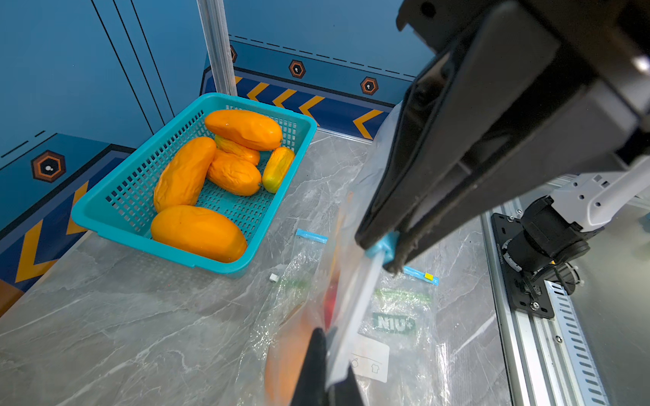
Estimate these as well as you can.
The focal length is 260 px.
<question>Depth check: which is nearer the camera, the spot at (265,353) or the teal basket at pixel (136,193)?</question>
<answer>The spot at (265,353).</answer>
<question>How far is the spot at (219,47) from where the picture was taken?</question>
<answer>~66.5 cm.</answer>
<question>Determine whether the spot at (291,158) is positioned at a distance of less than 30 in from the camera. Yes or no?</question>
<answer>Yes.</answer>
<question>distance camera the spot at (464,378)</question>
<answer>~37.3 cm.</answer>
